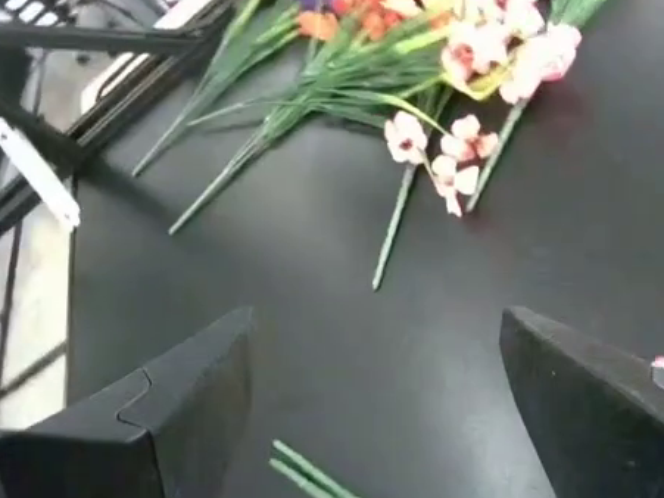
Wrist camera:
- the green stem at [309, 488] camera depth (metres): 0.282
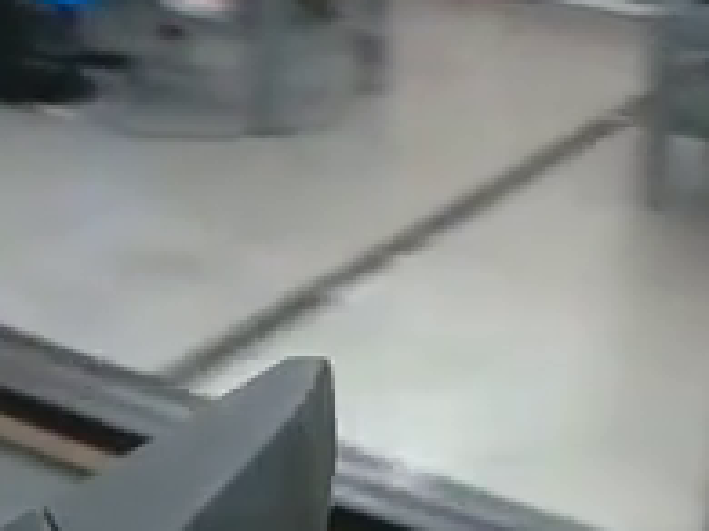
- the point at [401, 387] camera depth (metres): 2.219
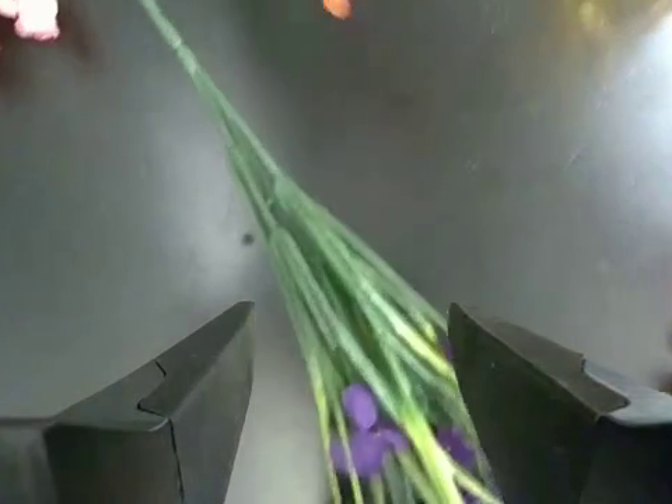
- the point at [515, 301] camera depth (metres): 0.211
